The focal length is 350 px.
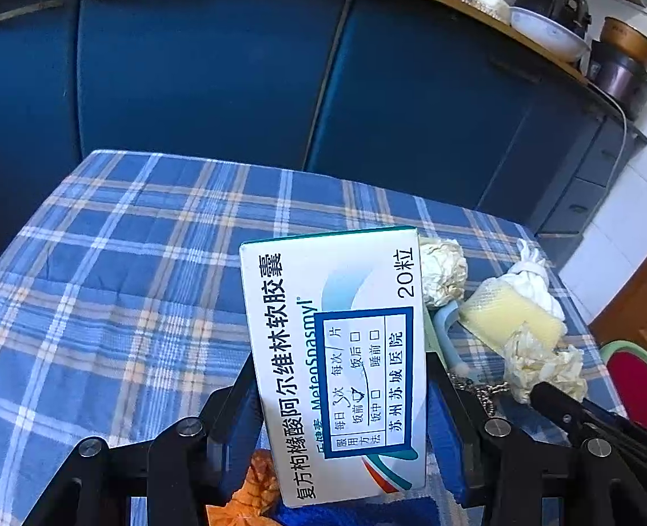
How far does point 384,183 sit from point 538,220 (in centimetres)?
64.5

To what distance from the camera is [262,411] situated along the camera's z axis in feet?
0.33

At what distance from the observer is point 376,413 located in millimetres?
99

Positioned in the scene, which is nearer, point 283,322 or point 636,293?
point 283,322

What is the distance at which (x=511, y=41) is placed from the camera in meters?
0.50

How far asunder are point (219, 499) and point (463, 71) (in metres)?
0.68

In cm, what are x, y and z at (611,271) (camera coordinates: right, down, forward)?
(116.4, 3.0, 107.9)

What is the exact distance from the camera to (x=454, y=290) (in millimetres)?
240

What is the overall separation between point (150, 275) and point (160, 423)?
112 mm

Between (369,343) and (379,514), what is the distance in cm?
8.7

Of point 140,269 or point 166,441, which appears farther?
point 140,269

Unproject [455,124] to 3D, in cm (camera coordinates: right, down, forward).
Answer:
(25.6, -27.4, 62.1)

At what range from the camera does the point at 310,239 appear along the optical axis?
9.5cm

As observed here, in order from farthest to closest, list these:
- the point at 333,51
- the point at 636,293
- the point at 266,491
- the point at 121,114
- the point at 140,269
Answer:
1. the point at 636,293
2. the point at 333,51
3. the point at 121,114
4. the point at 140,269
5. the point at 266,491

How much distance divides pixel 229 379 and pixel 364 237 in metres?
0.14

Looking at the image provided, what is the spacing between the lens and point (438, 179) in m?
0.71

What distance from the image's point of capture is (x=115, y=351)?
0.615 ft

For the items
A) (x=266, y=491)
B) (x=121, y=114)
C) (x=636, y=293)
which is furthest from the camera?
(x=636, y=293)

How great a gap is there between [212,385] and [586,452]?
185 mm

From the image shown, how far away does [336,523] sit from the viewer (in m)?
0.12

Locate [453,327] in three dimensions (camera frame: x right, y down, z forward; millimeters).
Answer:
(102, 51, 261)

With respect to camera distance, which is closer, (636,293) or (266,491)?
(266,491)

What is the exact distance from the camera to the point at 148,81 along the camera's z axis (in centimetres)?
40.1
